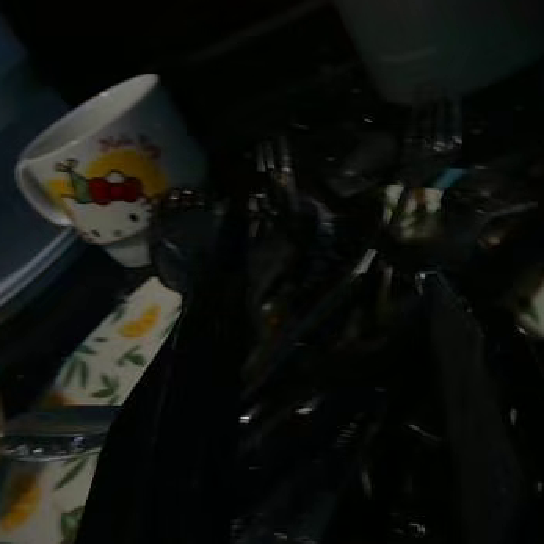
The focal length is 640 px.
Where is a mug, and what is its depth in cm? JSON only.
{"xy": [93, 173], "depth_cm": 32.1}
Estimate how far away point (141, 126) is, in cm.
32.2
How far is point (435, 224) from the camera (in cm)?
19.2
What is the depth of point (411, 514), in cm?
11.7
